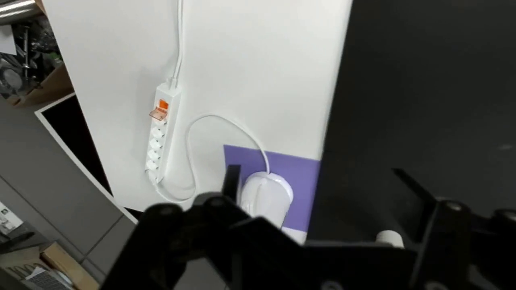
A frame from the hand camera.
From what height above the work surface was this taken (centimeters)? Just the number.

58.0

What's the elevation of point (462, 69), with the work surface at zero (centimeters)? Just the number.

0.0

